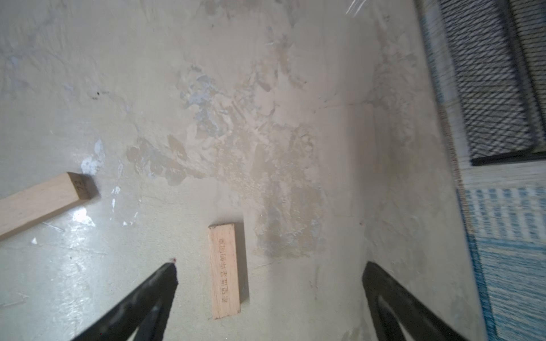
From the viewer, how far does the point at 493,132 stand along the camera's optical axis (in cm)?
17.4

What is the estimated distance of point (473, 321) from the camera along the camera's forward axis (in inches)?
10.16

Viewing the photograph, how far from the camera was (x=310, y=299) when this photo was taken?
8.16 inches

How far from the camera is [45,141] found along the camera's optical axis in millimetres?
171

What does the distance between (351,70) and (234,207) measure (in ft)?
0.776

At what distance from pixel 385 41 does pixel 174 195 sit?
14.22 inches

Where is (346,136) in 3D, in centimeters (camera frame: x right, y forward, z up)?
(10.0, 25.2, 3.8)

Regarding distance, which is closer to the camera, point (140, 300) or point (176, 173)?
point (140, 300)

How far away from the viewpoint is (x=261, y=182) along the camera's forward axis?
214 mm

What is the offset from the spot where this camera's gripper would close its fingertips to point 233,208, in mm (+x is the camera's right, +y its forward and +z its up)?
(-38, 108, 10)

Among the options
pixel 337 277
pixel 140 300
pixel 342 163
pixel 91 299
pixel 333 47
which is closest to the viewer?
pixel 140 300

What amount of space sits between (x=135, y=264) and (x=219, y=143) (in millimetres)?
130

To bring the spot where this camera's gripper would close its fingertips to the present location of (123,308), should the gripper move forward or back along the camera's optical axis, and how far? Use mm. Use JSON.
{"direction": "back", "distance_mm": 28}

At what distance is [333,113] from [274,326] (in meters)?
0.237

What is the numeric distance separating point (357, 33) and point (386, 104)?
0.359 feet

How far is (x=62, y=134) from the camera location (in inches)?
6.89

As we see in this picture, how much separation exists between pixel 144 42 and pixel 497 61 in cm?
34.2

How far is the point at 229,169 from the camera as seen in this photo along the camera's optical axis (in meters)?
0.207

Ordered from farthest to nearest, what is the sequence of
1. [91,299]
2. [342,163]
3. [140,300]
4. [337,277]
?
[342,163] > [337,277] > [91,299] > [140,300]

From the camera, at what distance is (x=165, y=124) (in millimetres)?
198

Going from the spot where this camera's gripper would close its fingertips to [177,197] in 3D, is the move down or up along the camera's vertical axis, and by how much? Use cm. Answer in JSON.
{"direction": "up", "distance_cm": 2.2}

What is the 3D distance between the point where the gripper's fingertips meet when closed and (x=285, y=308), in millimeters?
138

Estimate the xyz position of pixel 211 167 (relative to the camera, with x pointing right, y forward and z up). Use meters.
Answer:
(-0.061, 0.203, 0.000)

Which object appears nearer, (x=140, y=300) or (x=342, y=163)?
(x=140, y=300)

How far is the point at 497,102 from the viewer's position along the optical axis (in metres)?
0.171

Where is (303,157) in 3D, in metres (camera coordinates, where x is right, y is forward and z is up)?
(0.040, 0.231, 0.011)
